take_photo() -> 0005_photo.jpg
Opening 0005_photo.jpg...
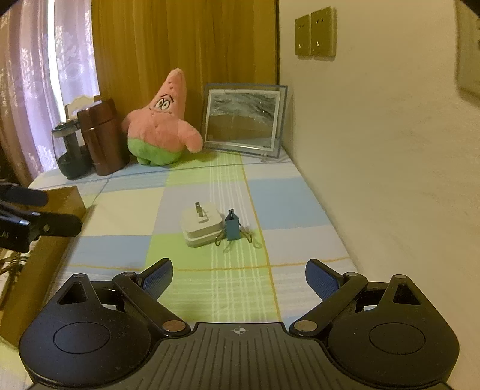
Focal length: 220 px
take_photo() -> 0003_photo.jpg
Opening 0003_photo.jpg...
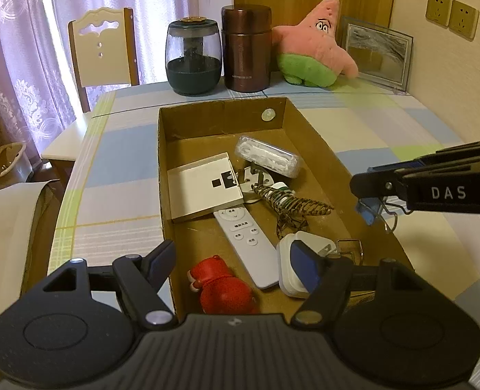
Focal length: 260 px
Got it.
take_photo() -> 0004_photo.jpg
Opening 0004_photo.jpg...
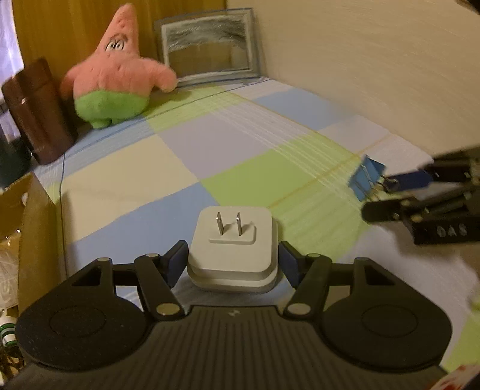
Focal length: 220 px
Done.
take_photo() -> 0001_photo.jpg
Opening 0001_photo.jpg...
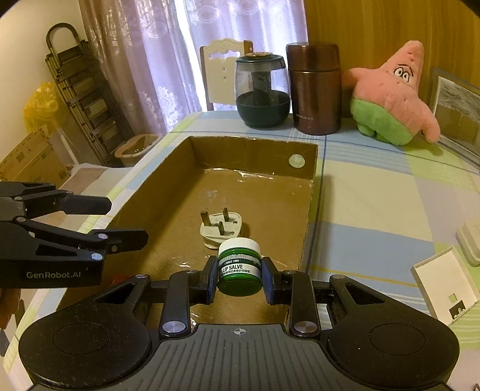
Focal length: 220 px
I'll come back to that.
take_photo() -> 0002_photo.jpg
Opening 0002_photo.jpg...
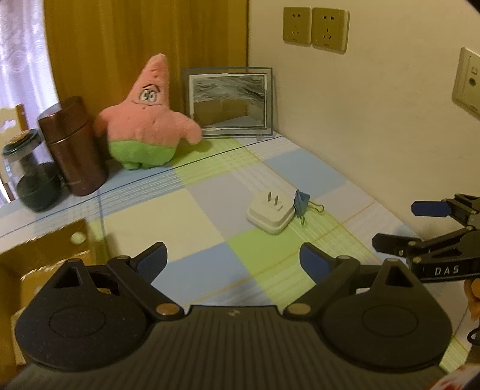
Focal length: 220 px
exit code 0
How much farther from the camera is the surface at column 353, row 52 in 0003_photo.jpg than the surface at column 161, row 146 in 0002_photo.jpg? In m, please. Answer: 0.143 m
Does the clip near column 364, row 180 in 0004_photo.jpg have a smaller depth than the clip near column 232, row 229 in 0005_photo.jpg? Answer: Yes
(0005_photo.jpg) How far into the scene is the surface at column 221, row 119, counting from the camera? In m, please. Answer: 0.524 m
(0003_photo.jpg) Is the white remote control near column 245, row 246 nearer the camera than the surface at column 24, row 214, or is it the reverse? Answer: The white remote control near column 245, row 246
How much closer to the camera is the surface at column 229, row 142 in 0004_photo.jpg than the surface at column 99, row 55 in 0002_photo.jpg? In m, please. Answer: 0.062 m
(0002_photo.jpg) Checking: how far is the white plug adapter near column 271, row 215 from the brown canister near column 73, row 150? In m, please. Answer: 0.379 m
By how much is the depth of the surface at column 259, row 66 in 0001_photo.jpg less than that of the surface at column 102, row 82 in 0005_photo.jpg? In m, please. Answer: 0.079 m
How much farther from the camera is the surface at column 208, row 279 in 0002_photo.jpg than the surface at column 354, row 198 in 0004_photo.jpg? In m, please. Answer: 0.075 m
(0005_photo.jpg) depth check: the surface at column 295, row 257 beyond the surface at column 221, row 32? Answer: No
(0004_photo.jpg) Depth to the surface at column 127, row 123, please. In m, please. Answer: 0.363 m
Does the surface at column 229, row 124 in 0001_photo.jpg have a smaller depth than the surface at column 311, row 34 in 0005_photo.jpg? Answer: No
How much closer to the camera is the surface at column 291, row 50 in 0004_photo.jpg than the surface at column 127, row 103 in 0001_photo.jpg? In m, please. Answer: 1.288 m
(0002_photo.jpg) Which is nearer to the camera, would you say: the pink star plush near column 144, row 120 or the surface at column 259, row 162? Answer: The pink star plush near column 144, row 120
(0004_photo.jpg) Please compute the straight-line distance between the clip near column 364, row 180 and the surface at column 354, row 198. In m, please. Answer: 0.025 m
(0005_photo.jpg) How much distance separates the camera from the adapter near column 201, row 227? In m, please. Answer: 0.306 m
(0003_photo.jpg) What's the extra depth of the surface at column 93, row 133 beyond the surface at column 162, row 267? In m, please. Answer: 0.304 m
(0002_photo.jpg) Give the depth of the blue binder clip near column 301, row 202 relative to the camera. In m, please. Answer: 0.330 m
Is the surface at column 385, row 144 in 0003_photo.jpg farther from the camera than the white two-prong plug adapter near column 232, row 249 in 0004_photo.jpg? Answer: Yes
